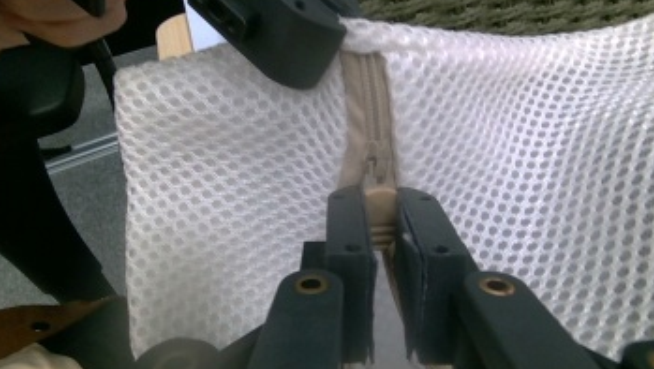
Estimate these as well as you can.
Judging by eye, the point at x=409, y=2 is 0.20 metres from the camera.
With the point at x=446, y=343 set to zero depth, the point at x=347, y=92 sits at 0.03 metres.
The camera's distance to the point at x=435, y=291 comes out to 0.07 metres.
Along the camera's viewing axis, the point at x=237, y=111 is 0.11 metres out.
